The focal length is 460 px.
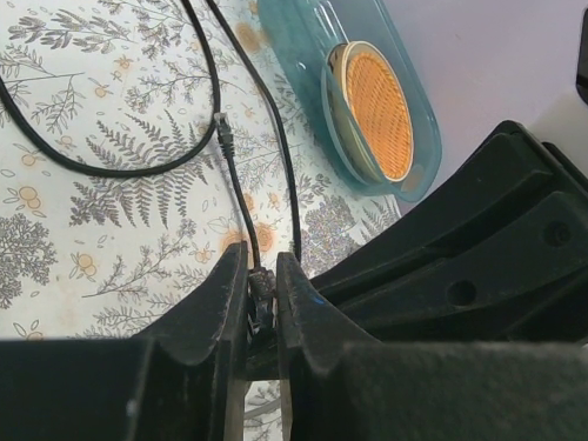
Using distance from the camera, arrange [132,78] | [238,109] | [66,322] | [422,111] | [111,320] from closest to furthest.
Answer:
[66,322]
[111,320]
[132,78]
[238,109]
[422,111]

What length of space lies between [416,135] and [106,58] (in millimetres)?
492

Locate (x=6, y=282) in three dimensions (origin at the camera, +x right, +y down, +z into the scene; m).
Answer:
(-0.179, 0.039, 0.276)

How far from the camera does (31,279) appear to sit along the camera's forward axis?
0.29 meters

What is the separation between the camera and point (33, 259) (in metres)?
0.29

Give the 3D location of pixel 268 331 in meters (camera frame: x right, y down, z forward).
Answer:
(-0.009, 0.037, 0.158)

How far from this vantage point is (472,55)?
685 mm

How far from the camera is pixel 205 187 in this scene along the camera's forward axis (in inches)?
16.76

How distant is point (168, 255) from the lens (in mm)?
376

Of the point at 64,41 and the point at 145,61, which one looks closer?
the point at 64,41

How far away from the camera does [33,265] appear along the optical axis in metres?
0.29

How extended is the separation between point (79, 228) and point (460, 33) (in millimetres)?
613

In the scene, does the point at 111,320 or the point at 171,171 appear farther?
the point at 171,171

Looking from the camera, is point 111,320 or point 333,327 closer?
point 333,327

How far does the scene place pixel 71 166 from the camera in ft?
1.06

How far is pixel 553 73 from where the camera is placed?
2.090 feet

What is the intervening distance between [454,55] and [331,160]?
274 mm

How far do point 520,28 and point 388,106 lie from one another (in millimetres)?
204

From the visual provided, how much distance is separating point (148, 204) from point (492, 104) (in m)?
0.54

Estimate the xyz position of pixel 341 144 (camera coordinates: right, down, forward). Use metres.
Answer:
(0.059, -0.095, 0.575)

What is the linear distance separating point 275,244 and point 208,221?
9.1cm

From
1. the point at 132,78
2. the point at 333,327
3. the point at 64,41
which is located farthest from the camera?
the point at 132,78

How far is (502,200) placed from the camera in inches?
6.05
